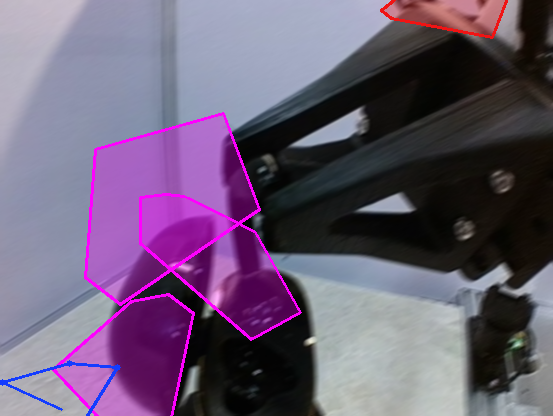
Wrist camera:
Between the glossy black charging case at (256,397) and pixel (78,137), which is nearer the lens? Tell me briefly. Closer: the glossy black charging case at (256,397)
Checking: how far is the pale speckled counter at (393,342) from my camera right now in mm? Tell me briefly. Somewhere near 601 millimeters.
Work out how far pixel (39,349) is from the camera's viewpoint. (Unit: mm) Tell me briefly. It's roughly 515 millimeters from the lens.
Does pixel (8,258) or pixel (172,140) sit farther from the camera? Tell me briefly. It would be pixel (172,140).
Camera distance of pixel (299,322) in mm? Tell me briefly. Its depth is about 80 millimeters.
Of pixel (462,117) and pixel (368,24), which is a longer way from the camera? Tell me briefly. Looks like pixel (368,24).
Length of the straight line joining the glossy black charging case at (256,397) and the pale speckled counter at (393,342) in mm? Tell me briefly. Close to 611 millimeters.
